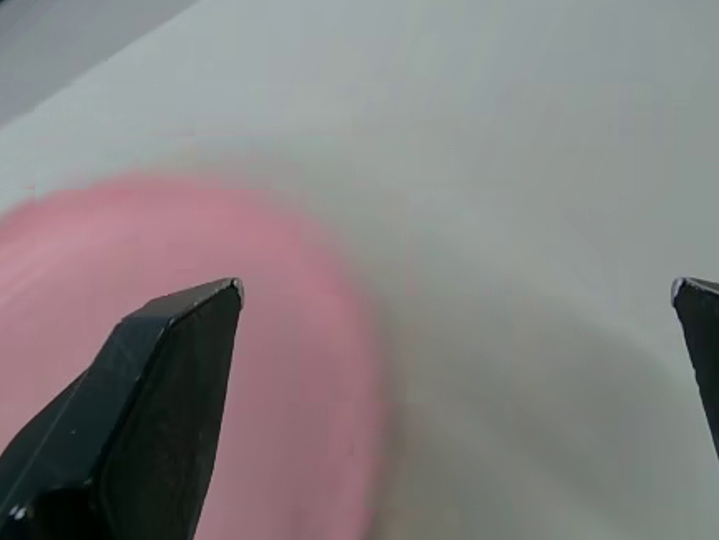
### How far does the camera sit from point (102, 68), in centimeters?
33.2

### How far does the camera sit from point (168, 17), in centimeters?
34.4

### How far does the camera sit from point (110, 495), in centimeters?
6.2

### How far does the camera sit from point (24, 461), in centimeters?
6.3

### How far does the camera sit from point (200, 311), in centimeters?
8.6

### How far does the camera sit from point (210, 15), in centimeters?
32.9

